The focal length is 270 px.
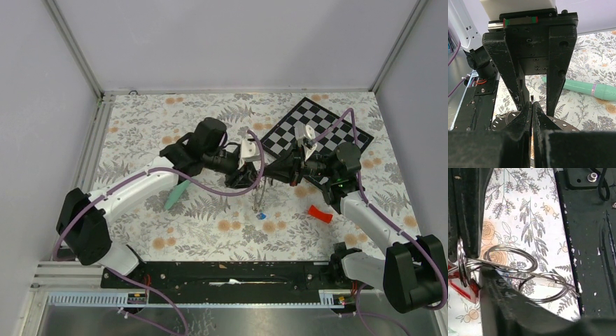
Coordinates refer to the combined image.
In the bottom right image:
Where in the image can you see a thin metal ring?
(462, 264)

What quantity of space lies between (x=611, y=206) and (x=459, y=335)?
286 millimetres

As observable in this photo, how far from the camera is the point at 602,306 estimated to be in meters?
0.39

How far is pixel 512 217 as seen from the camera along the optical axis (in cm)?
38.7

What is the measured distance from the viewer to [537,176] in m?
0.41

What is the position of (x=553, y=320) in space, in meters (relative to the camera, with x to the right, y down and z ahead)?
(0.005, 0.019, 0.079)

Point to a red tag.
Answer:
(459, 284)

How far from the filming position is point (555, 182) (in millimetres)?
420

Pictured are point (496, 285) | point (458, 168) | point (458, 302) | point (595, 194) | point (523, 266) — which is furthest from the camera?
point (595, 194)

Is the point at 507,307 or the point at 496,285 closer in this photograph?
the point at 507,307

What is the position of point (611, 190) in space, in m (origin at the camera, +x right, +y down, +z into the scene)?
(0.115, -0.093, 0.438)

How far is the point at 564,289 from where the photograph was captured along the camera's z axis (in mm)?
378

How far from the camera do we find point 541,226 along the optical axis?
39.6cm

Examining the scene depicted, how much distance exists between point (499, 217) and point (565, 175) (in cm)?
12.3

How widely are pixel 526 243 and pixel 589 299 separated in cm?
11.1

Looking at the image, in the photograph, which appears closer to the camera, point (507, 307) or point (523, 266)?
point (507, 307)

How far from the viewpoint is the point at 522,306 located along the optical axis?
0.297 feet

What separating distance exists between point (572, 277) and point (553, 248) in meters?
0.05

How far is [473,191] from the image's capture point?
0.08 meters
